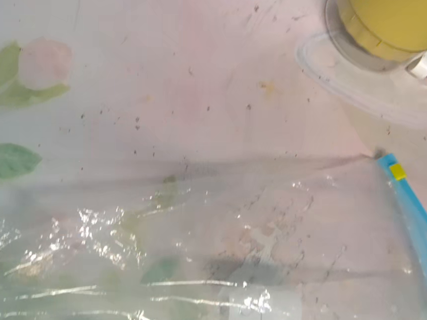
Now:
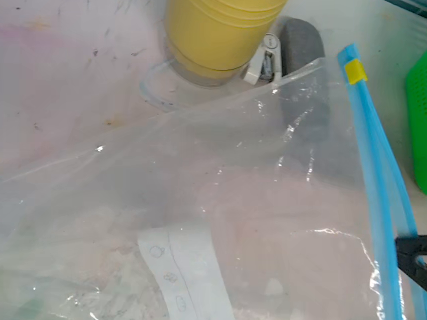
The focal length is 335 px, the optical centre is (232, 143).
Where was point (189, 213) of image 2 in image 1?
[338, 207]
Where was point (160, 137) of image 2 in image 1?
[314, 114]
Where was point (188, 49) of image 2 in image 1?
[372, 17]
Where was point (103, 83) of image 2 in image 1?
[261, 42]
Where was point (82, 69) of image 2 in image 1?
[241, 23]
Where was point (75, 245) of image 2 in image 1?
[217, 210]
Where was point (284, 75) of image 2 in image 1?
out of view
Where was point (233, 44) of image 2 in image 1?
out of view
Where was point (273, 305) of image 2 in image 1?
out of view
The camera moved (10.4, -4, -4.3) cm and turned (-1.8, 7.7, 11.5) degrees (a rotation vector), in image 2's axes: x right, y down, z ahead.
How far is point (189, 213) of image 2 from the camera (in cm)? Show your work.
Same point in image 1: (338, 207)
Lens distortion: small, but non-square pixels can throw off triangulation
Depth by eye ≈ 34.5 cm
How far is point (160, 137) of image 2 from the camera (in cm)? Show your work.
Same point in image 1: (314, 114)
Lens distortion: small
Corrected for the turn = (314, 114) rotated by (1.8, -7.7, -11.5) degrees = (260, 93)
Shift in x = 260 - 160 = 100 px
Pixels from centre = 260 - 232 = 28 px
Depth = (focal length * move right - pixels from centre * move ahead) / shift = (335 * 10.4 - 28 * (-4.3)) / 100 = (3484 - (-120.4)) / 100 = 3604.4 / 100 = 36.0 cm
